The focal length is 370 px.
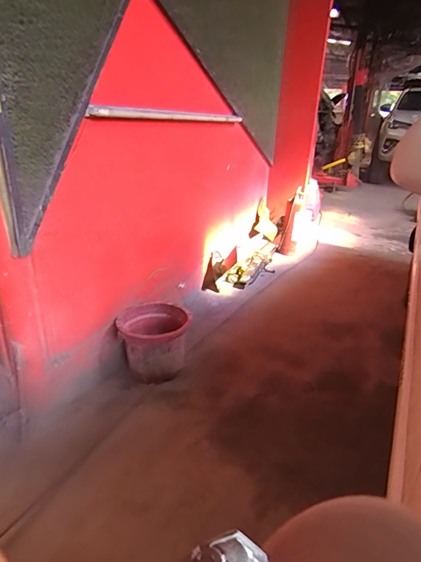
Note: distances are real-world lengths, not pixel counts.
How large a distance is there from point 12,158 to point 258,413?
108.5 centimetres

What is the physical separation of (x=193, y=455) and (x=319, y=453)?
1.295 feet

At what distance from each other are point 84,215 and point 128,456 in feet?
2.424

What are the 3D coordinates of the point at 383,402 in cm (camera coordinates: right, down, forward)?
(64.5, 45.2, 138.2)

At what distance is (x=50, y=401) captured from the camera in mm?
1154

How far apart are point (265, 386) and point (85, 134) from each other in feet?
3.554

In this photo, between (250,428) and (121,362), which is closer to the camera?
(250,428)

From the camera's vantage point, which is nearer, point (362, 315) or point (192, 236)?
point (192, 236)

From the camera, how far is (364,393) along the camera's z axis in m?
1.468

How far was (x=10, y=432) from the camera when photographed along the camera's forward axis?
114.3 centimetres

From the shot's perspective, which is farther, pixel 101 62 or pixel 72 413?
pixel 72 413

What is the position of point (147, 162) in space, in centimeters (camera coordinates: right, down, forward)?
(-23.3, -43.6, 136.7)

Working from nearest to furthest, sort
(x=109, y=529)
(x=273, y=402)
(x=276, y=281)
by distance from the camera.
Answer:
(x=109, y=529) < (x=273, y=402) < (x=276, y=281)

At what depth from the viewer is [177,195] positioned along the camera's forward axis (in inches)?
65.49

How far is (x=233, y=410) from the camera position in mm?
1333

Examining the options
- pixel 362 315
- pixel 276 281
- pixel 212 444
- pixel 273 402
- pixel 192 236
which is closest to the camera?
pixel 212 444

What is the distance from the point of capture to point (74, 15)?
92.5 centimetres

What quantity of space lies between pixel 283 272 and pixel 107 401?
157.0cm

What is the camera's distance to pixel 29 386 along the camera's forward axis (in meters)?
1.079

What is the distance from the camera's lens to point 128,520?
1004 mm

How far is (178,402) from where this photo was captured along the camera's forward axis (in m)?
1.334

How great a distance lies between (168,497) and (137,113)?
3.834 ft

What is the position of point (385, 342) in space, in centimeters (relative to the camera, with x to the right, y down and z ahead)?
(86.0, 30.2, 181.8)
